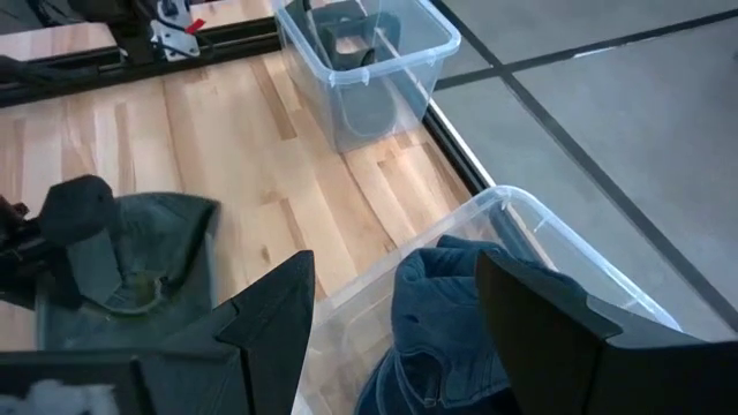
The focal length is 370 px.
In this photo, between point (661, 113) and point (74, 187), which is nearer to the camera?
point (74, 187)

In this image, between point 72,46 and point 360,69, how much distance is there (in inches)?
20.96

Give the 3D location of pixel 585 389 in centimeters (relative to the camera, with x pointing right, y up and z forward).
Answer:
(3.6, -3.0, 6.2)

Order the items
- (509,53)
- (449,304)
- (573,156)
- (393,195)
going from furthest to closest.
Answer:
1. (509,53)
2. (573,156)
3. (393,195)
4. (449,304)

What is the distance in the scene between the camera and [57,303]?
352mm

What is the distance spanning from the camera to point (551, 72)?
2052 mm

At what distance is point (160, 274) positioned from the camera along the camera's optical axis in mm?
399

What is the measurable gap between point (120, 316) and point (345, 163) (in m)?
0.312

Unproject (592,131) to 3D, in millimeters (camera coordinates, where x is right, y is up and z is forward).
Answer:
(1094, 366, 1818)

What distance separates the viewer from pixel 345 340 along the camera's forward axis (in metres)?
0.390

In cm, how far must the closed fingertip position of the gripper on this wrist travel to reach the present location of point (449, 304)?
13.9

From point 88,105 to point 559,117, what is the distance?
1920 millimetres

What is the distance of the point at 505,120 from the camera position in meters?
1.821

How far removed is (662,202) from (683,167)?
0.275 m

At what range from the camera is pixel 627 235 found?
59.15 inches

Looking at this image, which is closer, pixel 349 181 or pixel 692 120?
pixel 349 181

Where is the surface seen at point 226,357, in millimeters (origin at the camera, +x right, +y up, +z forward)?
(-21, -22, 55)

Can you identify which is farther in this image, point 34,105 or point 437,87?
point 437,87

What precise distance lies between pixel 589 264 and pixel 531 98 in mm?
1839

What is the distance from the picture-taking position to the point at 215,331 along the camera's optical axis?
63 mm

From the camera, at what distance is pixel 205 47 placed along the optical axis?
2.005ft

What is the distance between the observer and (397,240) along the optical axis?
45.9 centimetres

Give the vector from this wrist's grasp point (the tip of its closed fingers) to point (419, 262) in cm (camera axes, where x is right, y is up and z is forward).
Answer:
(2.5, -2.0, 15.3)

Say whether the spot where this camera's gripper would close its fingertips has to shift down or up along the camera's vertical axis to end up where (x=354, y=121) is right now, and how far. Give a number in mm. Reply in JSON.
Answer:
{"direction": "up", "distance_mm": 126}

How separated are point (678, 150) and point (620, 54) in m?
0.741

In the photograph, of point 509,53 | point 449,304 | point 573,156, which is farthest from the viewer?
point 509,53

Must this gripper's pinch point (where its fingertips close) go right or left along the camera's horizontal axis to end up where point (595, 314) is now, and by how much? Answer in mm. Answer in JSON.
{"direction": "right", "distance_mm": 30}
